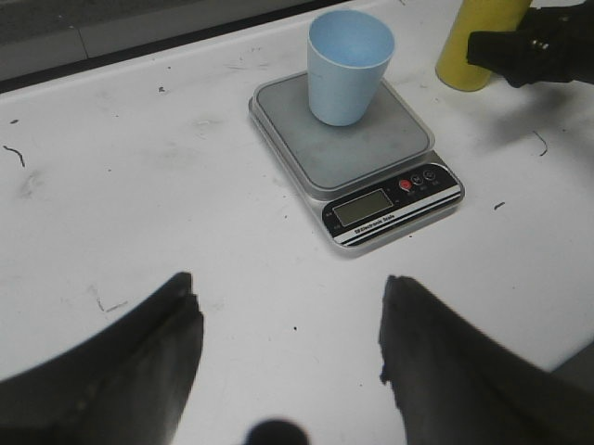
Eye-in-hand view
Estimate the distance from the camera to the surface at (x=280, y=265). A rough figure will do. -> 16 in.
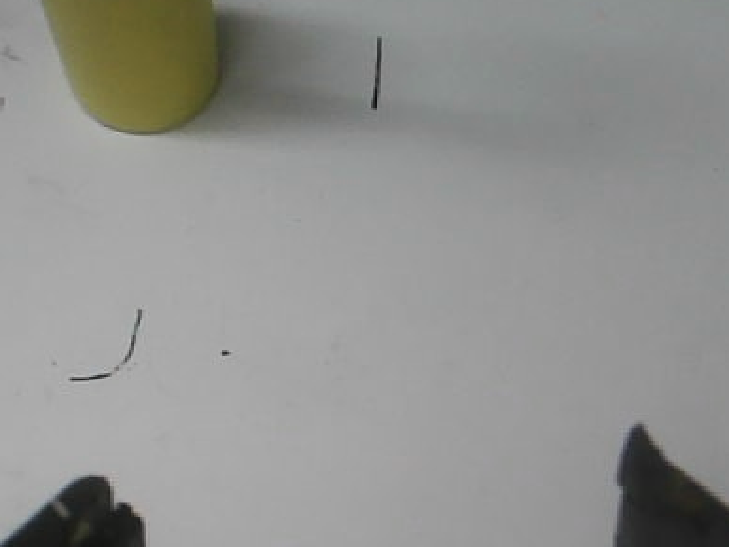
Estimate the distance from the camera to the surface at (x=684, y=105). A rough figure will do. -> 17 in.
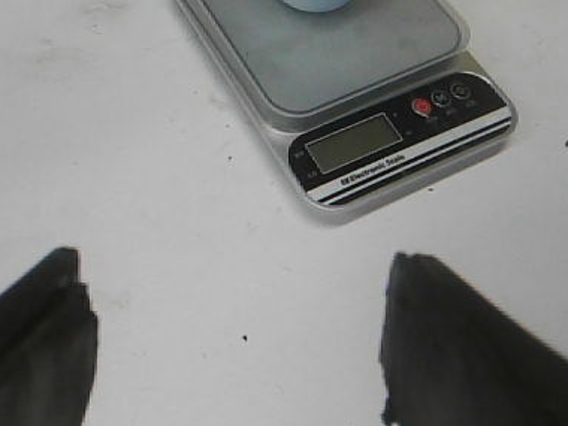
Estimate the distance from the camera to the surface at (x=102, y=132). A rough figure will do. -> 17 in.
